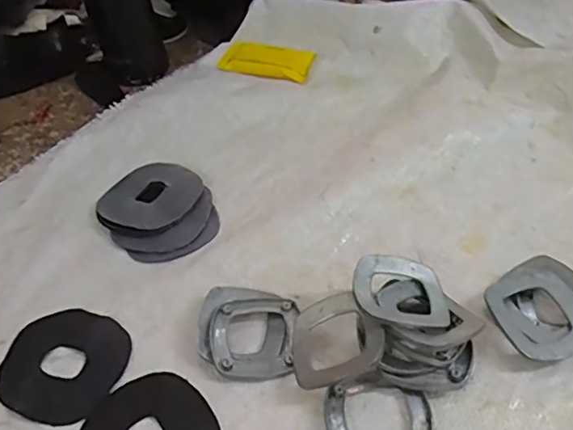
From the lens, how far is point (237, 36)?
64.6 centimetres

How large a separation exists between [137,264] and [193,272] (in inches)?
1.81

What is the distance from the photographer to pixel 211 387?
0.36m

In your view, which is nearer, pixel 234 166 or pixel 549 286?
pixel 549 286

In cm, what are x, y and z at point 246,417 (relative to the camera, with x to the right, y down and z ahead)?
(-2.4, 12.4, 34.5)

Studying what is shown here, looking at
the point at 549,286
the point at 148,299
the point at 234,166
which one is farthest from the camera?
the point at 234,166

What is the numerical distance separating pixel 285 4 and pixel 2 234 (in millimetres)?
394

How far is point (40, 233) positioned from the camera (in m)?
0.47

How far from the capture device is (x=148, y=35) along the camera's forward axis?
610 mm

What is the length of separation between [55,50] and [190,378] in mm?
484

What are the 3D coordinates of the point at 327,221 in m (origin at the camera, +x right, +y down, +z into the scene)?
(0.033, 0.005, 0.444)

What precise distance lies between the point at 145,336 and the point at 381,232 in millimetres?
192

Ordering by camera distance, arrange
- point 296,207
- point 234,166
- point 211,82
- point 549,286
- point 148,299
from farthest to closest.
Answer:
point 211,82
point 234,166
point 296,207
point 148,299
point 549,286

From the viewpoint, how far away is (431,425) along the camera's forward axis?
326 millimetres

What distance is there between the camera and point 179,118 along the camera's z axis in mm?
553

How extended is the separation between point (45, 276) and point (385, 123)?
318 millimetres

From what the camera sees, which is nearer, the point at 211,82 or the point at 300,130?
the point at 300,130

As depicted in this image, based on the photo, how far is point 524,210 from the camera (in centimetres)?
44.2

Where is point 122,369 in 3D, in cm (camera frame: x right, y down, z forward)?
(-10.7, 10.1, 36.8)

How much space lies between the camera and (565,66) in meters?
0.52

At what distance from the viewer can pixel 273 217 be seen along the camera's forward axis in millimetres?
454

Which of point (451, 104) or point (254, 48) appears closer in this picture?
point (451, 104)

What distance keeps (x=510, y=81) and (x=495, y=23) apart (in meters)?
0.10
